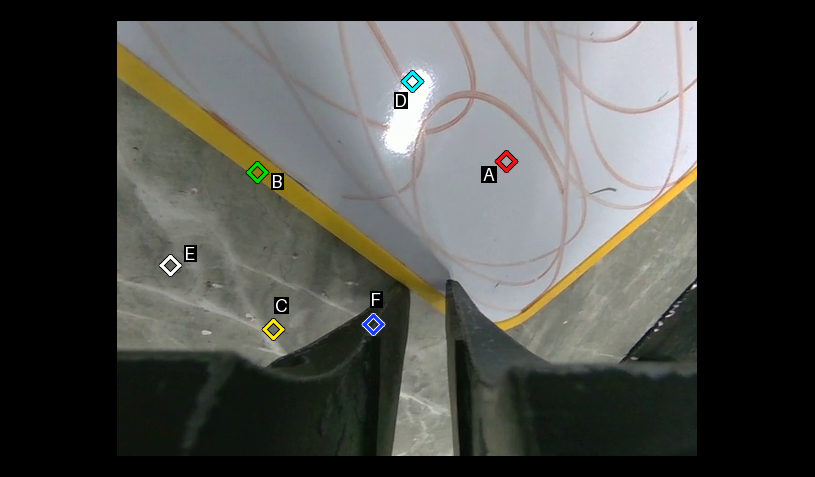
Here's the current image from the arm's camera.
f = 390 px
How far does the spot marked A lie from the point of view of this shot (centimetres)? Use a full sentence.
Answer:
In this image, the depth of the spot marked A is roughly 13.2 cm.
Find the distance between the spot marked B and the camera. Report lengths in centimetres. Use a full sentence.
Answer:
In camera coordinates, the spot marked B has a depth of 10.9 cm.
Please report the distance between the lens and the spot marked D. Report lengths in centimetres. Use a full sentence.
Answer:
The distance between the lens and the spot marked D is 10.9 cm.
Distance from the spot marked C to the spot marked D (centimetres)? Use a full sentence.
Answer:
The distance separating the spot marked D and the spot marked C is roughly 9.7 cm.
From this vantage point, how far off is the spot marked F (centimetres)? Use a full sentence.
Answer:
From the lens, the spot marked F is about 9.8 cm away.
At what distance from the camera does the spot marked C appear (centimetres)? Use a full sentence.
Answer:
The spot marked C has a depth from the camera of 14.4 cm.
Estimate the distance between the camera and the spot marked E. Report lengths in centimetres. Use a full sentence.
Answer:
The spot marked E sits 11.9 cm from the camera.
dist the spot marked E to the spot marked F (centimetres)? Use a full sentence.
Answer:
The spot marked E and the spot marked F sit about 6.5 cm from each other.
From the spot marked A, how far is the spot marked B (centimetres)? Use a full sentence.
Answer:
The vector from the spot marked A to the spot marked B has a length of 7.8 cm.
